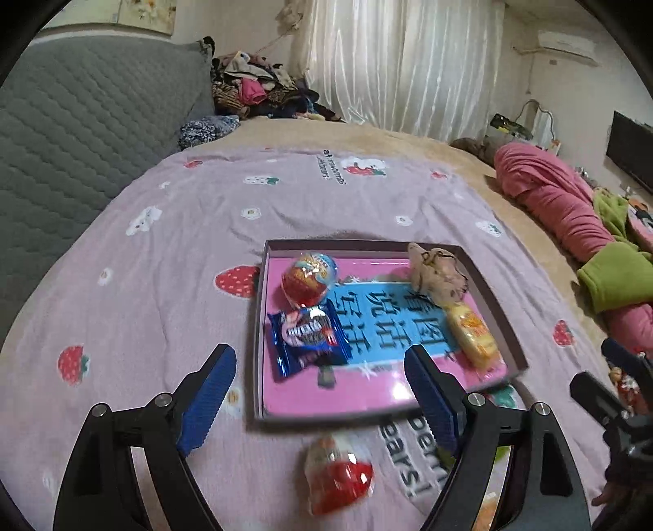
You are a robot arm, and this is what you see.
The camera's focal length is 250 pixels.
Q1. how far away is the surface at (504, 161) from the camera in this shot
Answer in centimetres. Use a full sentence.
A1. The camera is separated from the surface at (504, 161) by 67.9 cm.

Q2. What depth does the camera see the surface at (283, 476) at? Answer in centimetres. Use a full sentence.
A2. The depth of the surface at (283, 476) is 16.0 cm.

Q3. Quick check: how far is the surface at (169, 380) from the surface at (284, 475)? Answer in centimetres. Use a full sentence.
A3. distance from the surface at (169, 380) to the surface at (284, 475) is roughly 14.1 cm

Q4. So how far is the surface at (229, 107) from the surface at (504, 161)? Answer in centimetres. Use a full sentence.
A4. The surface at (504, 161) lies at a distance from the surface at (229, 107) of about 147.7 cm.

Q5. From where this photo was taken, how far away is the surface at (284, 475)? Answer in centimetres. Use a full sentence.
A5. The distance from the camera to the surface at (284, 475) comes out to 16.0 cm.

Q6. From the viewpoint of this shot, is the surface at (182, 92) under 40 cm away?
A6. No.

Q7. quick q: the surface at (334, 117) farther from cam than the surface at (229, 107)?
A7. Yes.

